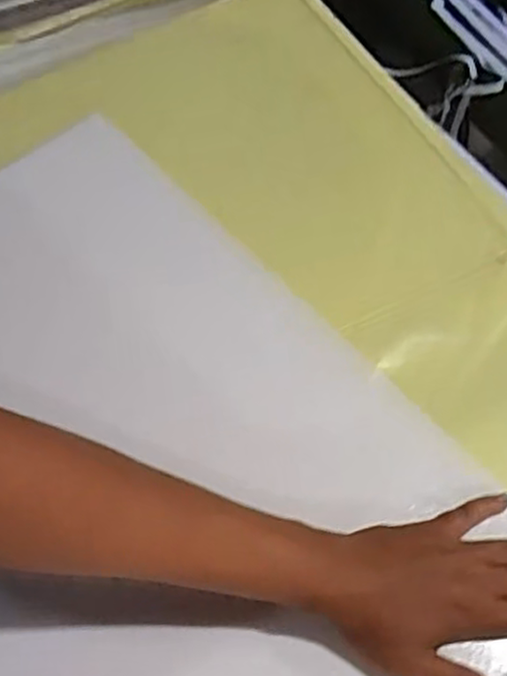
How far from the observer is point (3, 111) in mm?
704

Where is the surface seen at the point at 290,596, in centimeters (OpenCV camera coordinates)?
(2.1, 15.0, 39.3)

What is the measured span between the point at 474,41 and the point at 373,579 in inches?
19.22

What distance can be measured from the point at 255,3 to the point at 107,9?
0.477 ft

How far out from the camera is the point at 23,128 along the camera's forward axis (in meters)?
0.693

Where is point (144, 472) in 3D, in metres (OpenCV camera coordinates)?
(-0.058, 0.073, 0.368)

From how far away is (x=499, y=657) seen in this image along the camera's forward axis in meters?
0.438

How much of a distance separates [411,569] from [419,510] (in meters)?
0.056

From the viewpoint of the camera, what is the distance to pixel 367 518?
0.468m

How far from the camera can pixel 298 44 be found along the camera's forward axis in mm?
752

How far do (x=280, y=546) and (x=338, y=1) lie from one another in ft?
1.909

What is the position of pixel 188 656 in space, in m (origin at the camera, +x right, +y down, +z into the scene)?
(-0.041, 0.205, 0.425)

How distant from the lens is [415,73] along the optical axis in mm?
717

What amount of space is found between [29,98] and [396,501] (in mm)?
508

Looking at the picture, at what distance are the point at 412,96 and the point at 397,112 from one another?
0.018 meters

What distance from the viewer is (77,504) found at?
0.333 m

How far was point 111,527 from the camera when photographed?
342mm

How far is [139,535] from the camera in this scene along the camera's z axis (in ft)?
1.146
